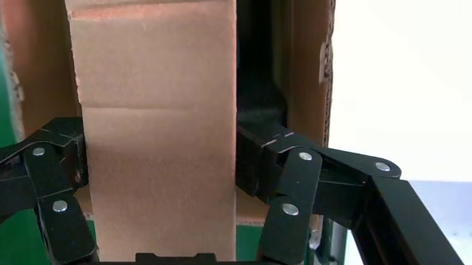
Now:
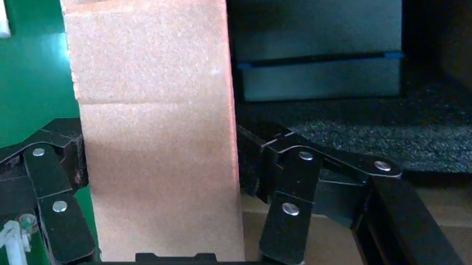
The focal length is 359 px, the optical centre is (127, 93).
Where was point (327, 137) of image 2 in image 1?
hidden
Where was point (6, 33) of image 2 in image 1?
out of view
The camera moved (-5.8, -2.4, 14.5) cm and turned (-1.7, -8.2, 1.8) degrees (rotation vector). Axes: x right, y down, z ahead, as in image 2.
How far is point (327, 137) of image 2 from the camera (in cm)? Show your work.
Same point in image 1: hidden, so can't triangulate
Depth by eye: about 33.9 cm
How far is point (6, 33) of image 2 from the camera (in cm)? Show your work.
Same point in image 1: out of view, so can't triangulate
Depth by eye: about 137.4 cm
